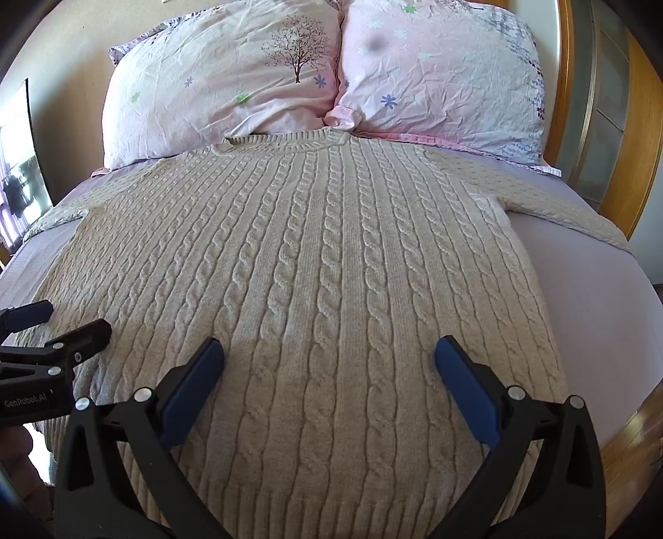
What's the distance from my viewpoint to the surface at [202, 100]? -> about 12.5 in
Could you estimate how far the surface at [214, 409] is from the camera? -> about 3.7 in
What depth does the camera see the surface at [398, 62] at? -> about 11.4 in
depth from camera for the surface at [318, 54] -> about 12.5 in
